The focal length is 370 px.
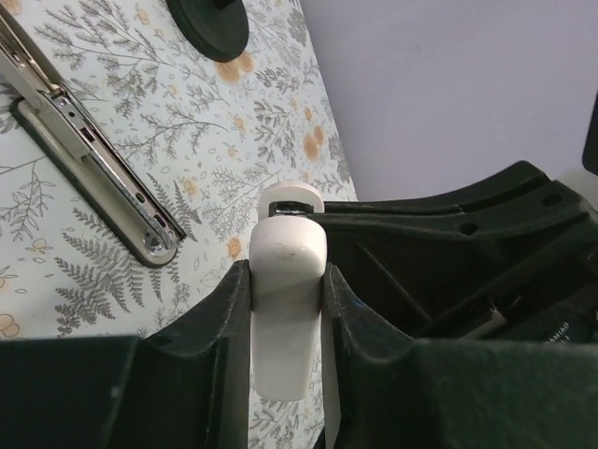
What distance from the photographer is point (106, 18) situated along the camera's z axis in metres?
0.304

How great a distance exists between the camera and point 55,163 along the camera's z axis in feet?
0.835

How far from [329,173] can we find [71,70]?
39.5cm

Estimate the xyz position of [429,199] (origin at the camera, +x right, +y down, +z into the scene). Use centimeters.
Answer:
(6.7, -1.4, 17.8)

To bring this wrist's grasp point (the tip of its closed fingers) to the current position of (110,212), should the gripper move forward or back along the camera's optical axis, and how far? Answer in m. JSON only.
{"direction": "forward", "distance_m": 0.127}

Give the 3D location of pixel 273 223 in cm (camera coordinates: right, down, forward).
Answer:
(-0.7, -0.2, 13.2)

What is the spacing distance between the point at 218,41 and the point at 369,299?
1.123ft

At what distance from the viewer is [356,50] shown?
623 millimetres

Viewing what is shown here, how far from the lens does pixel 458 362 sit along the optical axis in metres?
0.032

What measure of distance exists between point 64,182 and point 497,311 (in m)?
0.279

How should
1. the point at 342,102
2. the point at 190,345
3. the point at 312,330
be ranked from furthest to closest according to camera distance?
the point at 342,102, the point at 312,330, the point at 190,345

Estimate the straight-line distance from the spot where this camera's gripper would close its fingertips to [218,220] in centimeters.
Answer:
24.3

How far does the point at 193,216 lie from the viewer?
35.4 centimetres

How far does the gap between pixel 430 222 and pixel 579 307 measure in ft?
0.210

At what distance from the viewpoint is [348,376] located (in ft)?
0.207

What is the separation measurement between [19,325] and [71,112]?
0.141m

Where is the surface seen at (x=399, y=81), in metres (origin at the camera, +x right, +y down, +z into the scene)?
(0.180, -0.244, 0.609)

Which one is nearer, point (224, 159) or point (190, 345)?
point (190, 345)

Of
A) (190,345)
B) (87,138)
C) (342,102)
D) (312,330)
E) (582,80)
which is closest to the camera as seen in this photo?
(190,345)

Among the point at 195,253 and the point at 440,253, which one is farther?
the point at 195,253

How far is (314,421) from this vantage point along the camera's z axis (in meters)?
0.471

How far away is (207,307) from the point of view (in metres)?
0.096

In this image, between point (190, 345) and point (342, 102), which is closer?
point (190, 345)

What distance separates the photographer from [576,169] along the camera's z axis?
533 mm

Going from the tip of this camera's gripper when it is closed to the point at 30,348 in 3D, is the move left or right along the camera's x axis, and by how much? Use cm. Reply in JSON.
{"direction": "left", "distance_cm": 2.2}

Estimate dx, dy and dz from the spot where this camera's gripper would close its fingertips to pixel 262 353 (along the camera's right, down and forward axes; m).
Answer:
(-0.011, 0.035, 0.005)

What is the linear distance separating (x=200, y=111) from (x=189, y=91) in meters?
0.022
